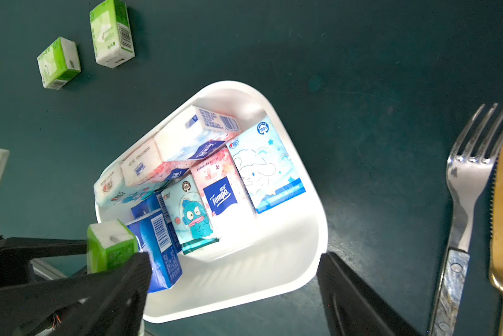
Would the fork at (469, 170) have to move leftward in the image to sit directly above or below the green packet at (58, 59)?
(A) no
(B) yes
B
If this photo were mirrored left to right, would the green packet at (58, 59) end up on the left half?
(A) yes
(B) no
B
Suppose the fork at (469, 170) and a cup placed at the exact middle of the image trade positions. Which way does the cup travel, left or right?
(A) left
(B) right
B
In a coordinate system for this image where y increases upward, would the green packet at (58, 59) get a lower y value than the fork at (469, 170)?
(A) no
(B) yes
A
When painting this scene from back to front, would the green packet at (58, 59) be painted before the fork at (469, 170)?
(A) yes
(B) no
A
